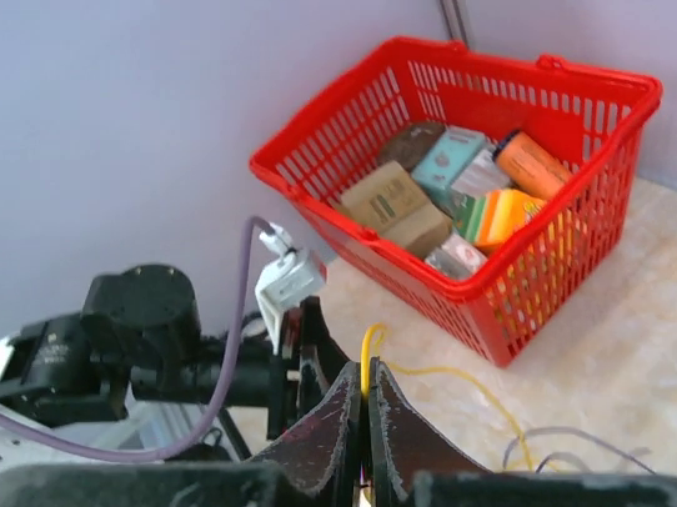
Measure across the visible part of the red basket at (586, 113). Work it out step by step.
Real size ≈ 46.1 cm
Edges: (371, 53), (601, 259)
Size in pixels = sqrt((601 - 371)^2 + (259 - 53)^2) = 309 px
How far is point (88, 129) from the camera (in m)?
0.605
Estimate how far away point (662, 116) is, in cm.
64.8
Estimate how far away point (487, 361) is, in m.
0.658
